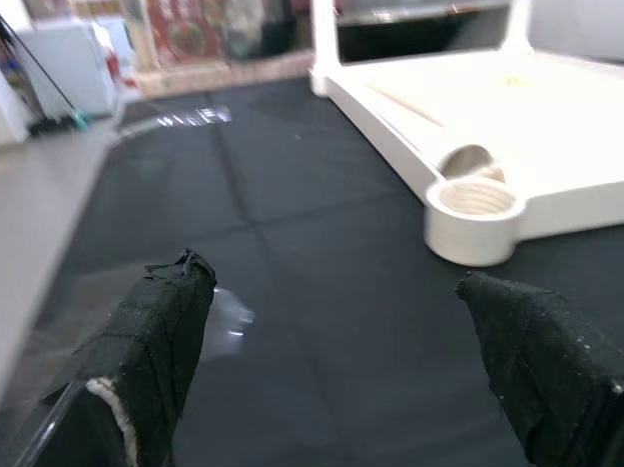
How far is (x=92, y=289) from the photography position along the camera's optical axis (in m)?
0.257

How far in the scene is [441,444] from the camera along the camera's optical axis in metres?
0.151

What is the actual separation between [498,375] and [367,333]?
12.1cm

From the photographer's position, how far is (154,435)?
0.229ft

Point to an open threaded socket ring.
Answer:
(474, 212)

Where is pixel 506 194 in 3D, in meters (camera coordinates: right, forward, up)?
(0.117, 0.244, 0.023)

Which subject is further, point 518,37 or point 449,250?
point 518,37

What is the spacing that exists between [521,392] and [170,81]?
1097mm

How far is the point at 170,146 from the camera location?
492 millimetres

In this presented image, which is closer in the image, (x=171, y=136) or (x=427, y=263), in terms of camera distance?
(x=427, y=263)

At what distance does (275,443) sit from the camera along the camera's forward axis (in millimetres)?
158

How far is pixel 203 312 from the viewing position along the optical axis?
0.307ft

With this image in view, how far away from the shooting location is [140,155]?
1.549 ft

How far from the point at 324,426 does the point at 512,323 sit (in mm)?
107

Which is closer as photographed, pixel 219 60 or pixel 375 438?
pixel 375 438

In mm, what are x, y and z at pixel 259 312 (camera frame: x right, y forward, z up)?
(-29, 225, -44)

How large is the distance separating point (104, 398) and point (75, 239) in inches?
11.92

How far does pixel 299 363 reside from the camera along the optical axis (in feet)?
0.632
